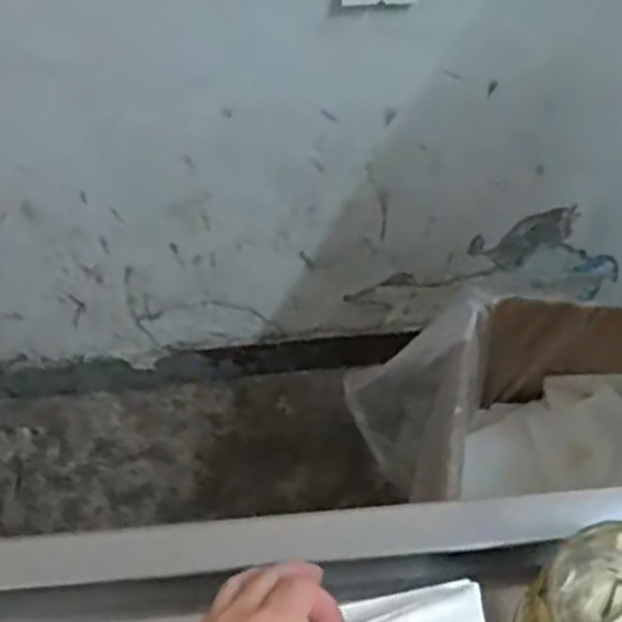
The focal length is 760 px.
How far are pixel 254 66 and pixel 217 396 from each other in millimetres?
810

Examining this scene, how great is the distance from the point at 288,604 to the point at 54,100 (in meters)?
0.928

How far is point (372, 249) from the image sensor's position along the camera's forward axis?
1.398m

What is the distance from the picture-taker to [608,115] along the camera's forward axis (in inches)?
46.16

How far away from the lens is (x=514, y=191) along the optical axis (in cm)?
131.8

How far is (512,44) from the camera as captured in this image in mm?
1046

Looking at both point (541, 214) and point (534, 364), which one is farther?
point (541, 214)

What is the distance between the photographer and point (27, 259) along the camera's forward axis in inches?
52.85

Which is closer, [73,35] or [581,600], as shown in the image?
[581,600]

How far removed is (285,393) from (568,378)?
2.641 ft

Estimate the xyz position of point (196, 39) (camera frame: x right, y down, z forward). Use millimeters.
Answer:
(-157, -372, 1053)

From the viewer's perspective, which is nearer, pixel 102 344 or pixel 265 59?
pixel 265 59

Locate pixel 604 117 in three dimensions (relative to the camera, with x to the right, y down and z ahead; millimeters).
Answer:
(455, -298, 1176)

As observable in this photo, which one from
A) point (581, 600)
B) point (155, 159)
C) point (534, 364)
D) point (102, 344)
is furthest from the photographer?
point (102, 344)

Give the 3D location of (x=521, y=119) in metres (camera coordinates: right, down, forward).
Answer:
(0.326, -0.296, 1.177)

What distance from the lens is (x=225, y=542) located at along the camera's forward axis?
513mm

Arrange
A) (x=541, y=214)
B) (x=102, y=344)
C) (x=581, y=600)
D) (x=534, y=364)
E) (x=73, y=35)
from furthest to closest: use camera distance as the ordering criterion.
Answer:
(x=102, y=344)
(x=541, y=214)
(x=73, y=35)
(x=534, y=364)
(x=581, y=600)

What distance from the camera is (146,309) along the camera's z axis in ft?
4.846

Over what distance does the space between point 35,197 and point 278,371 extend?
0.652m

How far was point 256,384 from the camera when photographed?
5.506 ft

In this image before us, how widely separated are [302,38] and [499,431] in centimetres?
58.7

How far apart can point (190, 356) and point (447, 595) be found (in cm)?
122.3

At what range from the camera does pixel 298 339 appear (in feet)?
5.279
